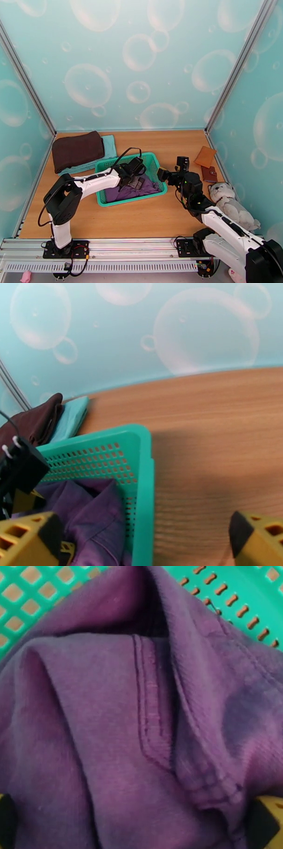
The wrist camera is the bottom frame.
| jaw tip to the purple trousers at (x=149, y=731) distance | 3.4 centimetres |
